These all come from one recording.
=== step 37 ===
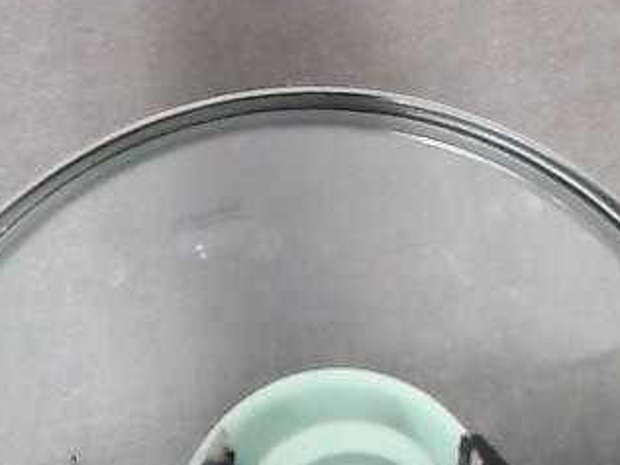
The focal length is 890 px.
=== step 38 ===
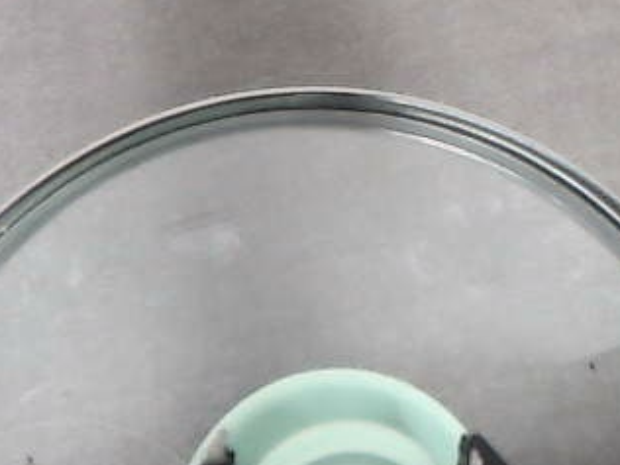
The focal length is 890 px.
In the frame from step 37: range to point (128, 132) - 161 millimeters
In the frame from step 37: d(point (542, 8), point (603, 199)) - 276 millimeters
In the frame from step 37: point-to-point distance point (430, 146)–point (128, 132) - 56 millimeters
